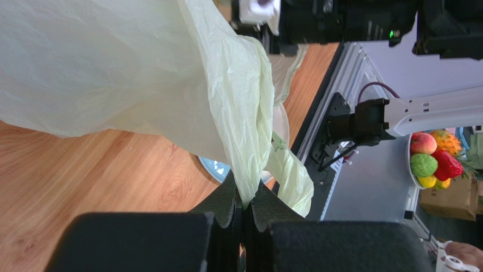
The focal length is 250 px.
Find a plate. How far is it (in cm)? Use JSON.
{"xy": [217, 168], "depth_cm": 39.6}
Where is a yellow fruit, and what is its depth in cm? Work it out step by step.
Location: (448, 142)
Opposite edges: (433, 136), (461, 147)
Span in the image = sqrt((461 - 433)^2 + (147 - 136)^2) = 30 px
Physical span: about 9.9 cm
Depth = focal length * physical span / span in the image = 250 * 9.9 / 30 = 82.5 cm
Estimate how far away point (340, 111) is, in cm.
61.6
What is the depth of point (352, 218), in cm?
61.7
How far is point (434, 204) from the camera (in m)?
2.767
